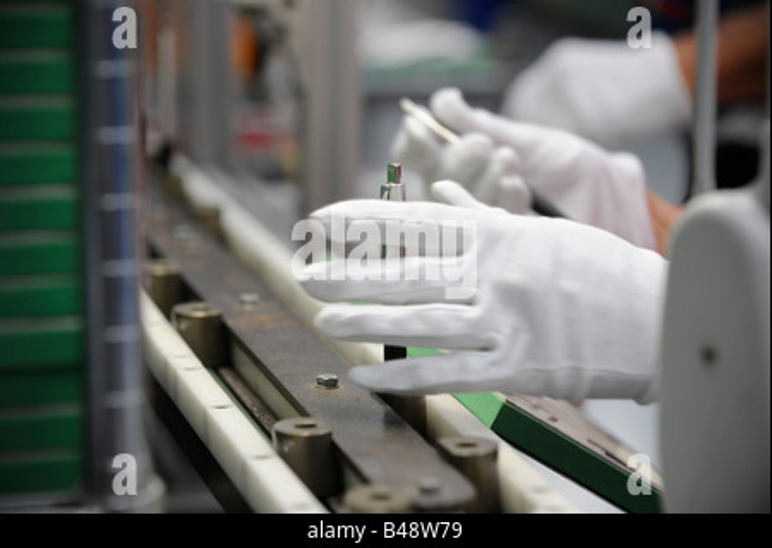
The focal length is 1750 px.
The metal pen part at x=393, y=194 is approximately 0.012 m in width.
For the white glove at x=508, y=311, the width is 0.096 m.
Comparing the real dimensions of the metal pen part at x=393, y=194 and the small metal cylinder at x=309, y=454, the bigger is the metal pen part.
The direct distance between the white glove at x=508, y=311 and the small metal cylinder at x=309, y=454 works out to 0.132 m.
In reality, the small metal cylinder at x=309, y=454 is 0.027 m wide.
